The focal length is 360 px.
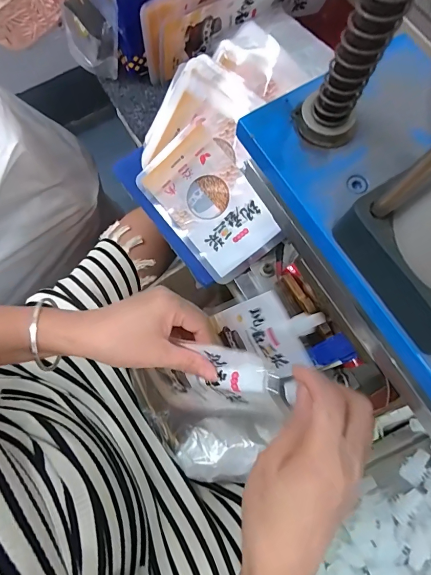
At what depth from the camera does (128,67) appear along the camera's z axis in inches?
18.01

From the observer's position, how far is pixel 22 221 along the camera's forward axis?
23.49 inches

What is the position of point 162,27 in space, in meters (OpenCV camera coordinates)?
(-0.062, -0.298, 0.392)

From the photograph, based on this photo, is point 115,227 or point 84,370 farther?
point 115,227

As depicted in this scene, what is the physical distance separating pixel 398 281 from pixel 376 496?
278mm

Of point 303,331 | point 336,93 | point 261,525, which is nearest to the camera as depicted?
point 336,93

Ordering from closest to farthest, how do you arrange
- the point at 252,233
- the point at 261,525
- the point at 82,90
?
the point at 261,525 → the point at 252,233 → the point at 82,90

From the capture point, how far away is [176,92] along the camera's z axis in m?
0.396

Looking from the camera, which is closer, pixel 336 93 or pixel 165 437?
pixel 336 93

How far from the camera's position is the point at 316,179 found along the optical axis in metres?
0.195

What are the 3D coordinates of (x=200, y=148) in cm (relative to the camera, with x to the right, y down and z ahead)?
(-1.8, -16.0, 40.3)

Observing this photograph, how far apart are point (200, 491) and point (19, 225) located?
512 mm

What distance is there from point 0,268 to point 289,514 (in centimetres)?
62.5

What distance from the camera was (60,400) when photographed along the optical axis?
0.428 meters

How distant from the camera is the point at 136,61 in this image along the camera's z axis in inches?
17.78

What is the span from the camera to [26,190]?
1.864ft

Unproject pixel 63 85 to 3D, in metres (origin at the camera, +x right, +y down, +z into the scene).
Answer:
(-0.468, -0.620, 1.034)

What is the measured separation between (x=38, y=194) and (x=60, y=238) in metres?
0.125

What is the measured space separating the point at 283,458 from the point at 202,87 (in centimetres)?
37.4

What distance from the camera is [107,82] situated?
48.0 centimetres

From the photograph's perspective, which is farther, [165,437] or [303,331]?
[165,437]

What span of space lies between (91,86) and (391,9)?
46.45 inches

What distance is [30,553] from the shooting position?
202 mm
